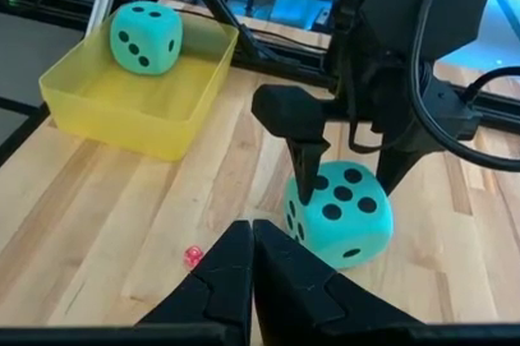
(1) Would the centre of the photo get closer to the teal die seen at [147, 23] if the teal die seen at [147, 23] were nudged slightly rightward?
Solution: Yes.
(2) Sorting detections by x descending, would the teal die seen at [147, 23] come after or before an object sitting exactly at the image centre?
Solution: After.
